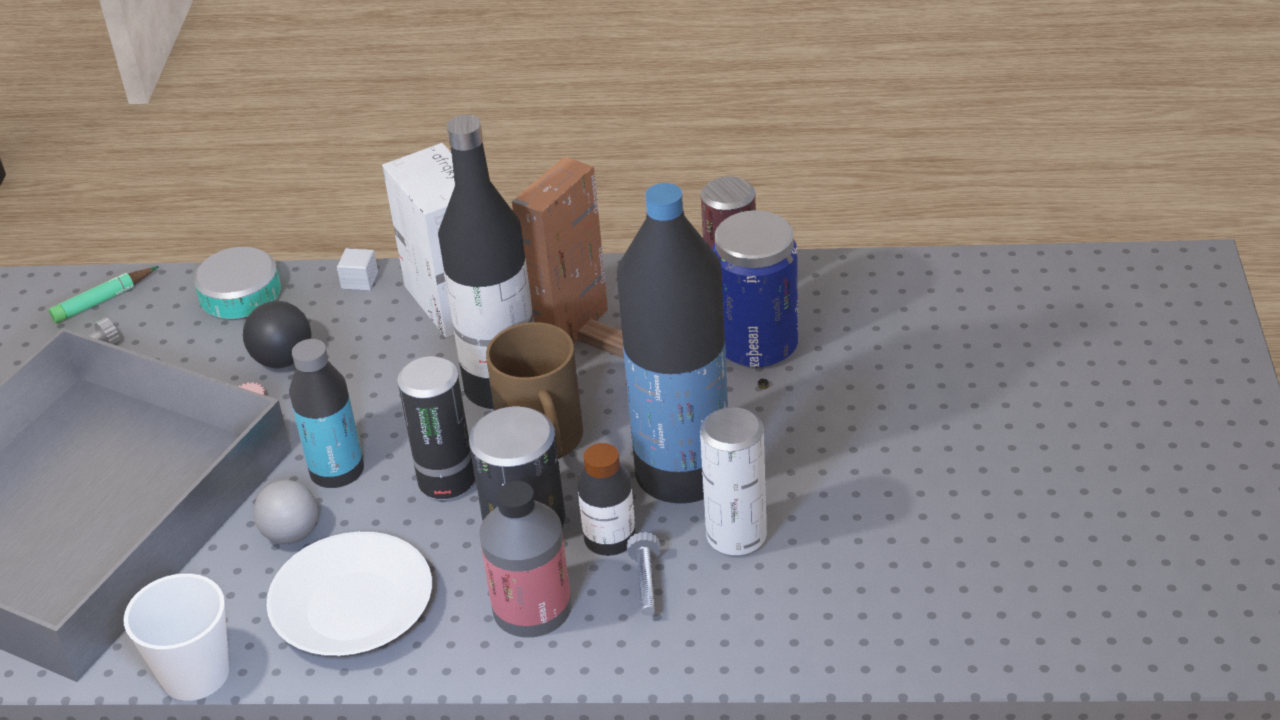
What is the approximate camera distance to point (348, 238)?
3189 mm

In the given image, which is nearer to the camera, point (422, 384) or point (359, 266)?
point (422, 384)

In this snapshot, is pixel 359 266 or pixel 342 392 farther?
pixel 359 266

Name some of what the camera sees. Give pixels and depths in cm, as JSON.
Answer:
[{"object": "bolt", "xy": [645, 555], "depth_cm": 162.9}, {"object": "ball", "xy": [275, 333], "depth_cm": 183.5}]

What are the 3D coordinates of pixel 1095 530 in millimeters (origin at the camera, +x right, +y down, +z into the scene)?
(396, 148, 1644)

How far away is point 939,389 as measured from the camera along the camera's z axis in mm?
1794

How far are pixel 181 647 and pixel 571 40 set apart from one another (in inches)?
90.22

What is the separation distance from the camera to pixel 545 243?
1773 mm

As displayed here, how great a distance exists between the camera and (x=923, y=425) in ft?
5.768

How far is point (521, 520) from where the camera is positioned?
60.22 inches

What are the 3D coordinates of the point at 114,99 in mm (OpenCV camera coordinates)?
(-992, -492, 3571)

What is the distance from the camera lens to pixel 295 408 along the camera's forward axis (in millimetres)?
1692

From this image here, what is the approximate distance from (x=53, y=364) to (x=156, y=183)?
1.565m

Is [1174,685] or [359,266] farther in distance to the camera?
[359,266]

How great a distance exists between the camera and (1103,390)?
1778 millimetres

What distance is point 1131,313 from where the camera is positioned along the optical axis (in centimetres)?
186.0

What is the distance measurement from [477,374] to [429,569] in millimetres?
232

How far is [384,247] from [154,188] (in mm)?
478
